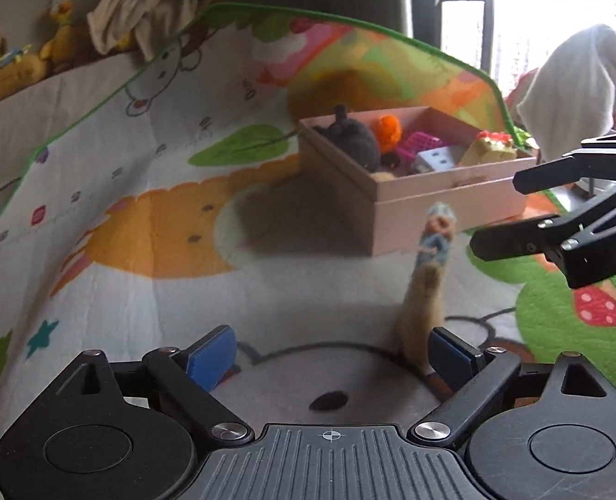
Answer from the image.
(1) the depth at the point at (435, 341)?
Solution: It's 12.6 centimeters away.
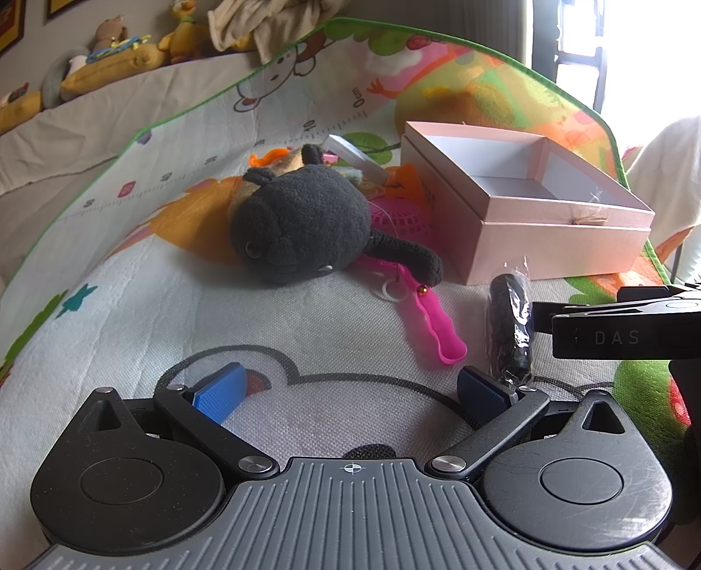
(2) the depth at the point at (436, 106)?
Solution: It's 42.6 centimeters away.
